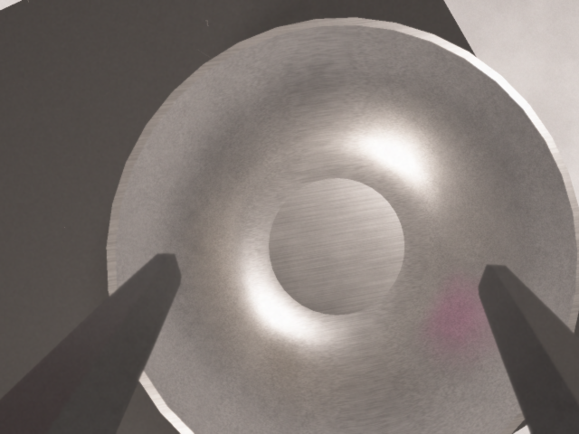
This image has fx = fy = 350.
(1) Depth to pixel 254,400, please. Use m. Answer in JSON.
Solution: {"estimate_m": 0.150}
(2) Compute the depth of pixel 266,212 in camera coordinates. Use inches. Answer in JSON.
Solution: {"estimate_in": 7.2}
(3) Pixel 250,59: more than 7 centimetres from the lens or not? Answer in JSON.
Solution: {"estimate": true}
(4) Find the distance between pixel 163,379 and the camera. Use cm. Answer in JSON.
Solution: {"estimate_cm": 13.1}
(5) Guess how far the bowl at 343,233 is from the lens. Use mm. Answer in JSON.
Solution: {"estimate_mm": 183}
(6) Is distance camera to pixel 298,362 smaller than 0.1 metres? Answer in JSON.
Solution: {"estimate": false}
